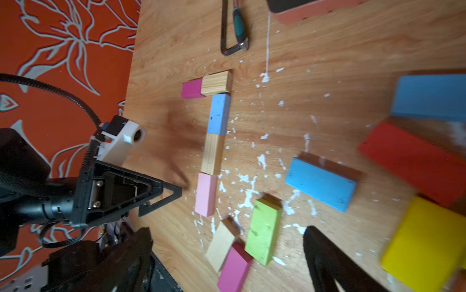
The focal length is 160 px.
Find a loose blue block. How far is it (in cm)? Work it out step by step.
Pixel: (320, 187)
Endpoints: (314, 198), (325, 170)
Size in pixels = sqrt((325 - 314)^2 + (198 - 170)^2) = 30 px
Actual size ≈ 2.8 cm
Distance = focal length * actual size / size in pixels = 160 * 2.8 / 30 = 14.9 cm
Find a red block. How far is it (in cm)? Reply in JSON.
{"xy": [413, 156], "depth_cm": 12.2}
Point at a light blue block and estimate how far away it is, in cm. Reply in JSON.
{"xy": [219, 114], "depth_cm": 25.9}
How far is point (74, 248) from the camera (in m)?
0.330
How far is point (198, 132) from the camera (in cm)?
31.1
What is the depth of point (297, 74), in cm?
20.3
